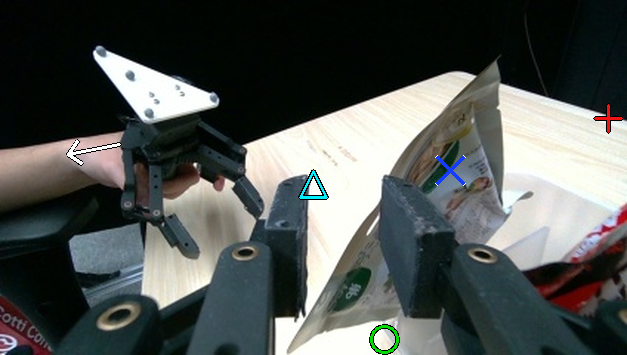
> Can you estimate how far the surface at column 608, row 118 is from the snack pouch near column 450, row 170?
428 millimeters
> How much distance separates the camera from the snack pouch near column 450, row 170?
136 millimeters
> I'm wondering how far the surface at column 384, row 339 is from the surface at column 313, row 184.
214 millimeters
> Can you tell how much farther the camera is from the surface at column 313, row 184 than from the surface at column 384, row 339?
174 millimeters
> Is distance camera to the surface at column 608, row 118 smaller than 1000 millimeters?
yes
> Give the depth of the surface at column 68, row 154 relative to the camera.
336 millimeters
